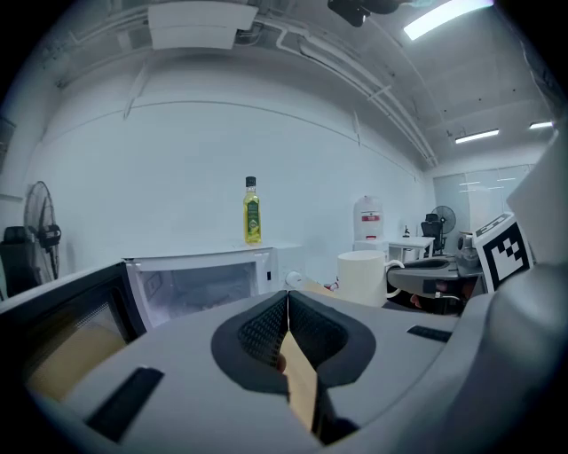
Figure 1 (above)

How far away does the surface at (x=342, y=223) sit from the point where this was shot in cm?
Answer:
133.9 centimetres
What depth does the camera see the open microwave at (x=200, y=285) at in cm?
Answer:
45.6 centimetres
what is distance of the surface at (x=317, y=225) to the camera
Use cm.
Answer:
120.4 centimetres
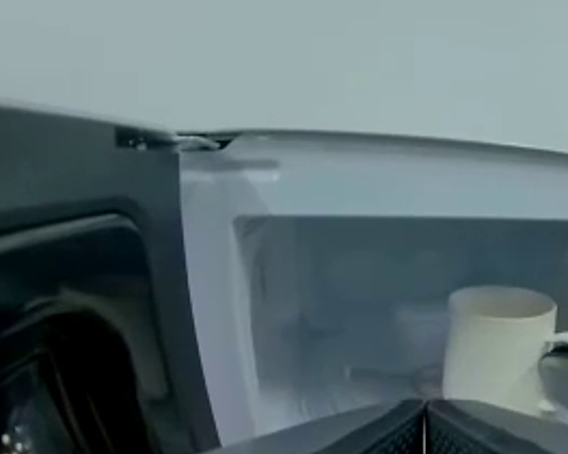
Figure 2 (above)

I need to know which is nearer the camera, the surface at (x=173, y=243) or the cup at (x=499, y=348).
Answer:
the surface at (x=173, y=243)
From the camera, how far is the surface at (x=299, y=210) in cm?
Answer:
12.1 centimetres
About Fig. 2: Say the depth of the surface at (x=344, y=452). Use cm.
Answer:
7.1 centimetres
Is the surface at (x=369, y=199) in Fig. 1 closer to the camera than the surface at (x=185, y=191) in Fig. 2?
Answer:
no
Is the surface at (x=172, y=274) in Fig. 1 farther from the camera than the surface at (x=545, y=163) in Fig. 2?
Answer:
yes
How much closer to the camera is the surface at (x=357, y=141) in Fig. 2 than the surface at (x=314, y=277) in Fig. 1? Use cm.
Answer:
107.8 centimetres
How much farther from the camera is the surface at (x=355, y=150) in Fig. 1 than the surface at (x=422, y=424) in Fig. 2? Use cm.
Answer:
140.9 centimetres
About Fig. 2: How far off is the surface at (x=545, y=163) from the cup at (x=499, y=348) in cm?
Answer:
12.2 centimetres
